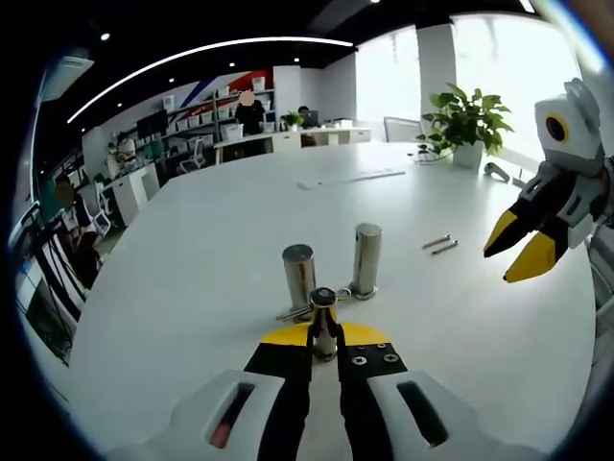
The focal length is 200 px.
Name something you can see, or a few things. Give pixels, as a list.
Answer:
- cotter pin (291, 313)

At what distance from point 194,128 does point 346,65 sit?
3864 millimetres

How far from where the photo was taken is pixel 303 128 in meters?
3.223

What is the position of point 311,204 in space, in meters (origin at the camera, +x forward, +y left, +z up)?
(0.347, 0.015, 0.054)

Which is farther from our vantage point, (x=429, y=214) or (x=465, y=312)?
(x=429, y=214)

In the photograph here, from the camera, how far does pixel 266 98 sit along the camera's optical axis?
419.6 cm

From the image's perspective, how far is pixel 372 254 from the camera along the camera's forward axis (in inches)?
5.73

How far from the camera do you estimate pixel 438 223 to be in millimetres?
273

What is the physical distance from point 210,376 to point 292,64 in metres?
6.144

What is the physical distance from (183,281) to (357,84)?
15.539 ft

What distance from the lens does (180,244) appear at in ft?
0.841

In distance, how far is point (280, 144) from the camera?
2566 millimetres

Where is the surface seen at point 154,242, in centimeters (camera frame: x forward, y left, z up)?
(26.3, 28.3, -1.2)

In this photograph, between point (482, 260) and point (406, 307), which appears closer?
point (406, 307)

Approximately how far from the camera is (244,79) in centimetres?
382.0

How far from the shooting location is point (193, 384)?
0.096 meters

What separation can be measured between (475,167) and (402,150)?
38.6 centimetres

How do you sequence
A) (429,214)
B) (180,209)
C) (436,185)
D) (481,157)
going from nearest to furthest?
(429,214) → (180,209) → (436,185) → (481,157)
